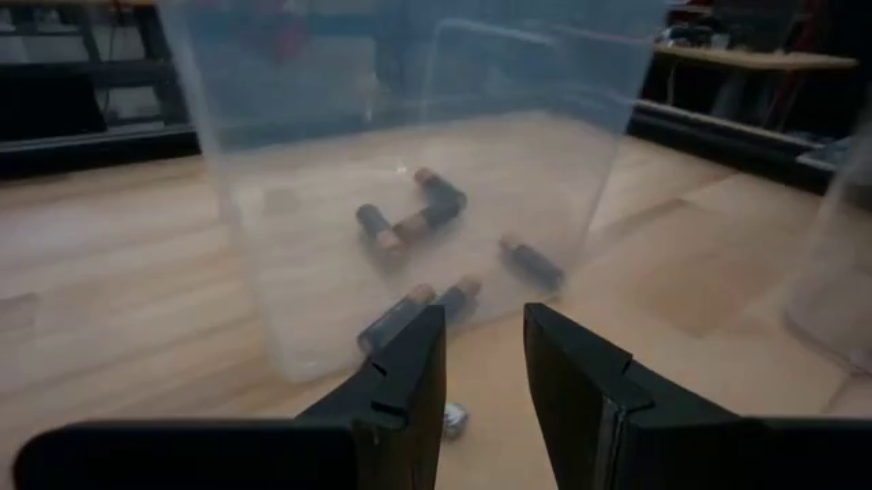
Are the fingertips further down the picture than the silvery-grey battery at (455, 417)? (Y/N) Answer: N
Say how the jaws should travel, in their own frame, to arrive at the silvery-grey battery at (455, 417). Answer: 0.4 centimeters left / 5.2 centimeters down / 2.8 centimeters forward
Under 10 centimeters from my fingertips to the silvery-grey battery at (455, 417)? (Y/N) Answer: Y
